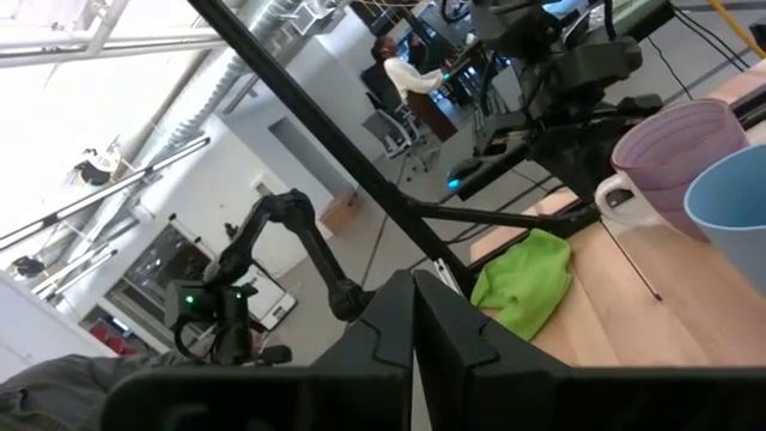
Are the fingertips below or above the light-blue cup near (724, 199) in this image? The fingertips appear below the light-blue cup near (724, 199) in the image.
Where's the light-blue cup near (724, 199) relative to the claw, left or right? Right.
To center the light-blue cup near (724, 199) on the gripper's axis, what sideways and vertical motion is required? Shift 216 mm to the right and 21 mm down.
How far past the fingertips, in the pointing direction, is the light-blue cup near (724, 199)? Roughly 146 mm ahead of the tips.
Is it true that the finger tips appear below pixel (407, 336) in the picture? No.
